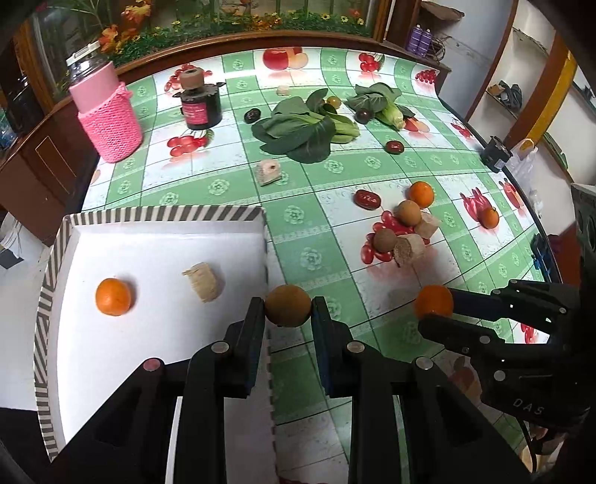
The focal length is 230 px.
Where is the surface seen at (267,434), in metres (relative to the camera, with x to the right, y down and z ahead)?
(-0.015, 0.145, 0.131)

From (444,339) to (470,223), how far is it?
8.81 inches

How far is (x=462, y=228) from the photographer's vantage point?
0.237 metres

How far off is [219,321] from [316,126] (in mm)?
237

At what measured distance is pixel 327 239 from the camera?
0.216 m

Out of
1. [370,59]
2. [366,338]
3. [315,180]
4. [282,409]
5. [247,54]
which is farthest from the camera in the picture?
[370,59]

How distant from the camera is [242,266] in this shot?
7.68 inches

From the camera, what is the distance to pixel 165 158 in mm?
260

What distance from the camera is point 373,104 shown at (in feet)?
0.980

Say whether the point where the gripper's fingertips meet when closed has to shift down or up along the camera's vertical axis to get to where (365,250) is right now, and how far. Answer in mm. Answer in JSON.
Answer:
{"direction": "up", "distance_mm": 29}

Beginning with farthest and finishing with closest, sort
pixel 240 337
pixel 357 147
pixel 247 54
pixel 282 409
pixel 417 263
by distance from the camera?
1. pixel 247 54
2. pixel 357 147
3. pixel 417 263
4. pixel 282 409
5. pixel 240 337

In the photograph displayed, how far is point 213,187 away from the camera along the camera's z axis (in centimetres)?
23.7

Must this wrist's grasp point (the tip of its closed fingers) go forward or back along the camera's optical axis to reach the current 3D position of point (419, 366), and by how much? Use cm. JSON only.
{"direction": "back", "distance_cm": 6.8}

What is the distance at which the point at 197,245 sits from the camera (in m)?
0.200

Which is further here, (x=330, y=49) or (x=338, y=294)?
(x=330, y=49)

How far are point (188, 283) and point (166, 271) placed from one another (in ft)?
0.081

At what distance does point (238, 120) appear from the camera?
303mm

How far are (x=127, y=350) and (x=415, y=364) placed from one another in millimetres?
206

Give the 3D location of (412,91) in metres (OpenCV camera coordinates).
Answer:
(0.314, -0.382, 0.416)

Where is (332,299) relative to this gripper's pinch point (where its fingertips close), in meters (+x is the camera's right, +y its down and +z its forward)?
(0.040, 0.013, 0.059)

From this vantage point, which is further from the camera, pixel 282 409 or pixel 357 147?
pixel 357 147

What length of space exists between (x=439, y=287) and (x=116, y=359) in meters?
0.265

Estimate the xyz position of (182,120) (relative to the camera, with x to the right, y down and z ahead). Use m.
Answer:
(-0.169, -0.201, 0.304)

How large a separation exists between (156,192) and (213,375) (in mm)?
236

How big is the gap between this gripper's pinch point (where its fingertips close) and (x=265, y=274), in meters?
0.059

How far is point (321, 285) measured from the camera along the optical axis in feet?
0.640

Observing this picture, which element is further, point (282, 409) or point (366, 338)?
point (366, 338)
